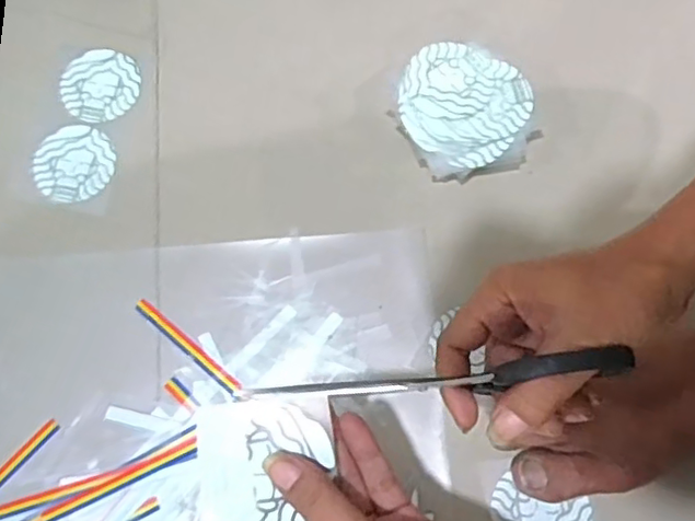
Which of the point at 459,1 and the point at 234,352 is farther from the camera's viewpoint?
the point at 459,1

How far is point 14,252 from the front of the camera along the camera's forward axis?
53.0 cm

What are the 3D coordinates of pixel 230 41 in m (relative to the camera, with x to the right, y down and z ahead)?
(-0.099, -0.186, 0.577)

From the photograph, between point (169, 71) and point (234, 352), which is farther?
point (169, 71)

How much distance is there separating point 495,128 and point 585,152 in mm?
86

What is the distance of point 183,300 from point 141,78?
0.20 metres

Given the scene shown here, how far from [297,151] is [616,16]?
0.30 metres

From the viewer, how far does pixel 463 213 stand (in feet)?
1.76

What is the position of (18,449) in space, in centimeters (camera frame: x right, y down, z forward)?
(-24.2, 13.9, 50.0)

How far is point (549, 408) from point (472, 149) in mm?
239

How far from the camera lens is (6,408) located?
50.8cm

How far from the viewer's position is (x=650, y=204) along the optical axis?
52.9 centimetres

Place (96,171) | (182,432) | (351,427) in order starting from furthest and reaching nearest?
(96,171), (182,432), (351,427)

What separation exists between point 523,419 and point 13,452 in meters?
0.38

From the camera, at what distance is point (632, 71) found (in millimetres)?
567

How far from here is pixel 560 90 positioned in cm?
55.9

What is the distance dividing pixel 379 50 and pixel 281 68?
8.3cm

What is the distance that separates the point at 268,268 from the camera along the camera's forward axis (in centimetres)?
52.6

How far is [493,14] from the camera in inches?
22.98

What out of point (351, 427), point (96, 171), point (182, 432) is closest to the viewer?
point (351, 427)

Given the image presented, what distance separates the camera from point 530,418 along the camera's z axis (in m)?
0.34

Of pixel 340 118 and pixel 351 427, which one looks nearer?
pixel 351 427

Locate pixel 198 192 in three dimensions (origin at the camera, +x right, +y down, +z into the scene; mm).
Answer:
(-122, -56, 558)
